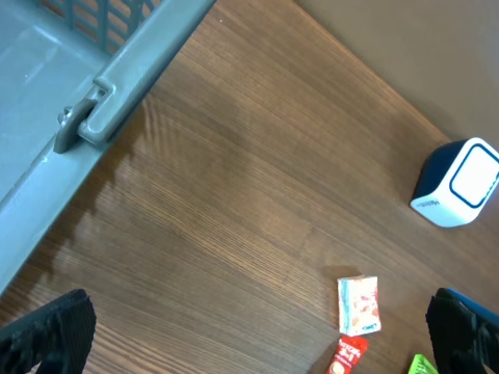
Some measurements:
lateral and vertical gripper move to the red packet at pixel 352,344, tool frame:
12.0 cm to the right, 31.3 cm down
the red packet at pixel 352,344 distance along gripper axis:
24.1 cm
